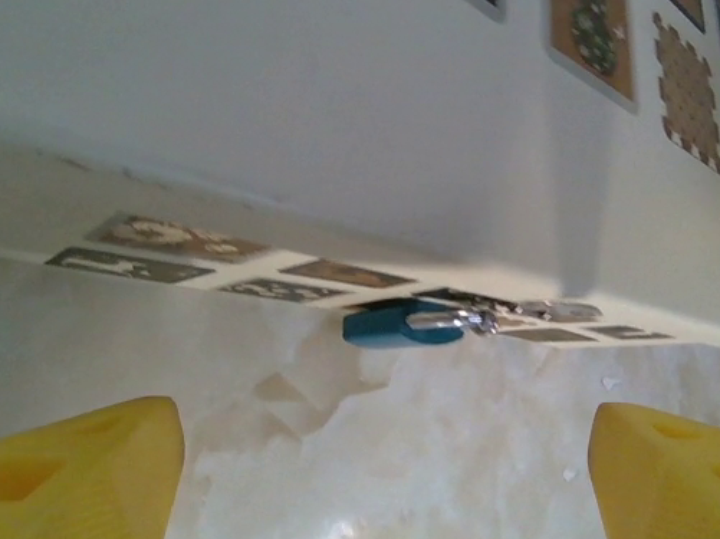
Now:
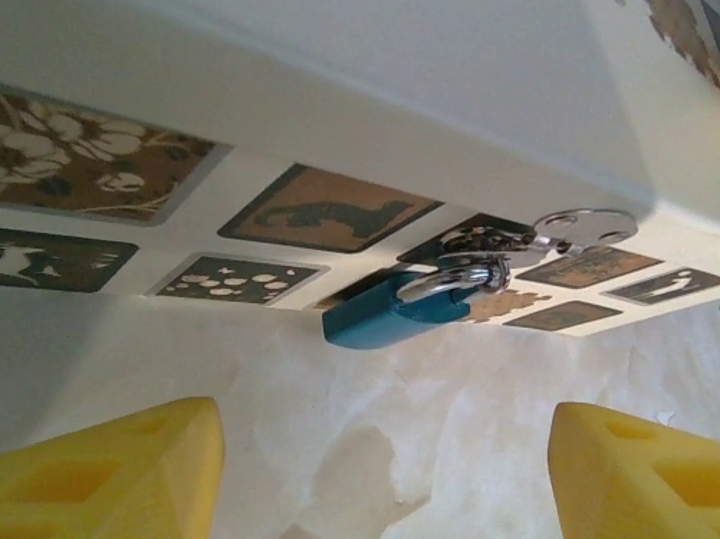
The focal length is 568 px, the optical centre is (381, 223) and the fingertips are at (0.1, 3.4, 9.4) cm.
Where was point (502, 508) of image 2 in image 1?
[445, 409]
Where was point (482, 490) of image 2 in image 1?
[431, 392]
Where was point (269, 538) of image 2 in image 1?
[258, 376]
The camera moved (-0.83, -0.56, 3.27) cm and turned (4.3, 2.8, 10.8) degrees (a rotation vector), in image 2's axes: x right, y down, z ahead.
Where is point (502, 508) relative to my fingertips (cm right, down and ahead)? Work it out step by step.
In image 1: (445, 409)
Lens distortion: small
With the camera's turn undone = (445, 409) rotated by (-4.3, -2.8, -10.8) degrees = (457, 443)
Parallax in y = 443 - 508 = -65 px
Pixels from centre = 443 - 223 = 220 px
Depth = (focal length × move down - pixels from centre × move ahead) / parallax = (568 × (-0.56) - 220 × 3.27) / (-65) = (-318.08 - 719.4) / (-65) = -1037.48 / (-65) = 16.0 cm
Right of the camera = (x - centre x) × depth / focal length = (502 - 381) × 16.0 / 568 = 3.4 cm
Down from the camera = (y - centre y) × depth / focal length = (508 - 223) × 16.0 / 568 = 8.0 cm
Offset = (right, down, depth) - fingertips = (3.4, 8.0, 16.0) - (0.1, 3.4, 9.4) = (3.3, 4.6, 6.6) cm
Between the fingers? no
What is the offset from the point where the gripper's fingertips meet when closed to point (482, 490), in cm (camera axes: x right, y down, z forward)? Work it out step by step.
In image 1: (431, 392)
Lens distortion: small
With the camera's turn undone = (431, 392) rotated by (-4.3, -2.8, -10.8) degrees = (440, 428)
Parallax in y = 428 - 490 = -62 px
Pixels from centre = 428 - 223 = 205 px
Depth = (focal length × move down - pixels from centre × move ahead) / parallax = (568 × (-0.56) - 205 × 3.27) / (-62) = (-318.08 - 670.35) / (-62) = -988.43 / (-62) = 15.9 cm
Right of the camera = (x - centre x) × depth / focal length = (482 - 381) × 15.9 / 568 = 2.8 cm
Down from the camera = (y - centre y) × depth / focal length = (490 - 223) × 15.9 / 568 = 7.5 cm
Offset = (right, down, depth) - fingertips = (2.8, 7.5, 15.9) - (0.1, 3.4, 9.4) = (2.7, 4.1, 6.5) cm
Between the fingers? no
